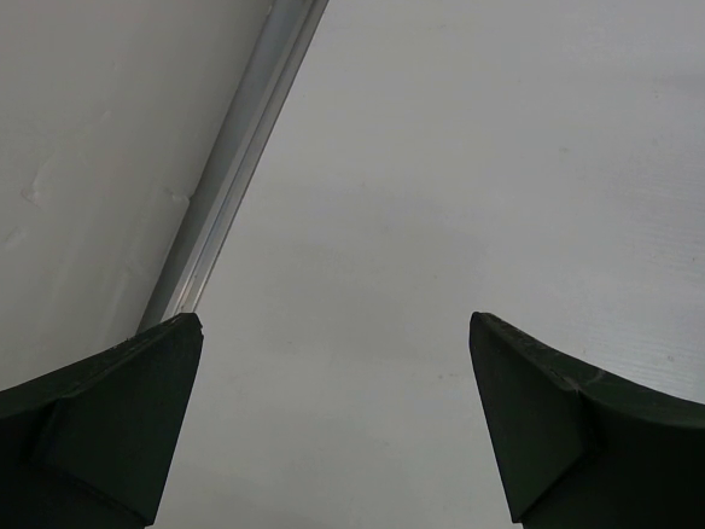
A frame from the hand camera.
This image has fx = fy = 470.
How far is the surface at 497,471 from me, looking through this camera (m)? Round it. 0.28
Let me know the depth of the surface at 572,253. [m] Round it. 0.32
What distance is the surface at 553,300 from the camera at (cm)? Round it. 31
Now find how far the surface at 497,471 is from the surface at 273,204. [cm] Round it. 26
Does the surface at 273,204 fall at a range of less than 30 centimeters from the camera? no
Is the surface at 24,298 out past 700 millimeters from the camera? no
